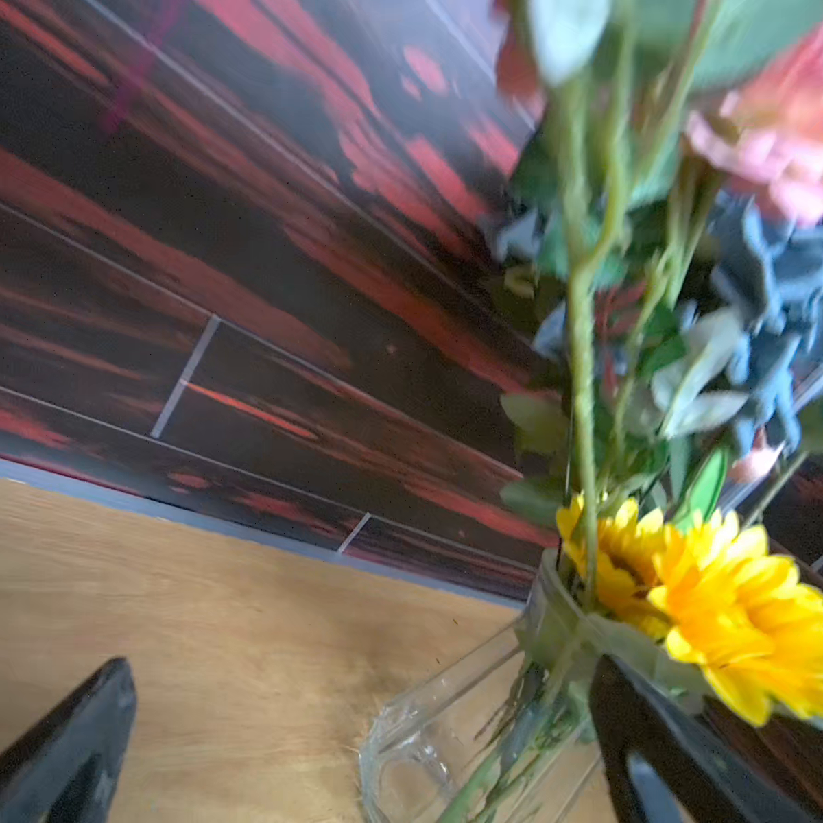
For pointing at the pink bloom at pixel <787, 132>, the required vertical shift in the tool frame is up.
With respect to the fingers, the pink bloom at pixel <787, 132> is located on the right.
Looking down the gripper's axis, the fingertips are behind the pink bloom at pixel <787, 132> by 88 millimeters.
